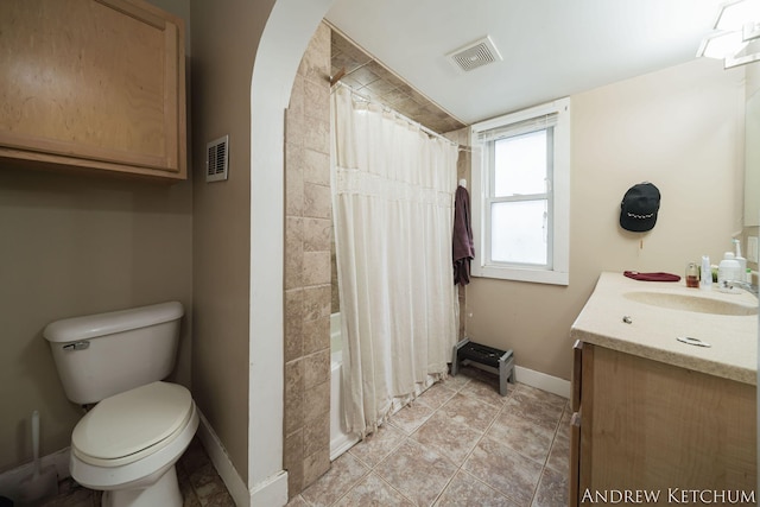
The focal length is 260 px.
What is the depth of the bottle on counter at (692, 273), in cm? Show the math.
Edges: (692, 262), (692, 288)
Actual size ~ 13.3 cm
Apparent size = 288 - 262 = 26 px
Depth = focal length * actual size / apparent size = 260 * 13.3 / 26 = 133.0 cm
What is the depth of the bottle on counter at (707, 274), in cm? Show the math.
Edges: (706, 255), (705, 289)
Actual size ~ 16.9 cm
Apparent size = sqrt((706 - 705)**2 + (289 - 255)**2) = 34 px
Depth = focal length * actual size / apparent size = 260 * 16.9 / 34 = 129.2 cm
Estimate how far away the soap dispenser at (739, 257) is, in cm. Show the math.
Edges: (735, 238), (746, 281)
Actual size ~ 21.0 cm
Apparent size = sqrt((746 - 735)**2 + (281 - 238)**2) = 44 px
Depth = focal length * actual size / apparent size = 260 * 21.0 / 44 = 124.1 cm
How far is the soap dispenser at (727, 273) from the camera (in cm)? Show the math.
Edges: (729, 251), (729, 290)
Actual size ~ 17.9 cm
Apparent size = 290 - 251 = 39 px
Depth = focal length * actual size / apparent size = 260 * 17.9 / 39 = 119.3 cm
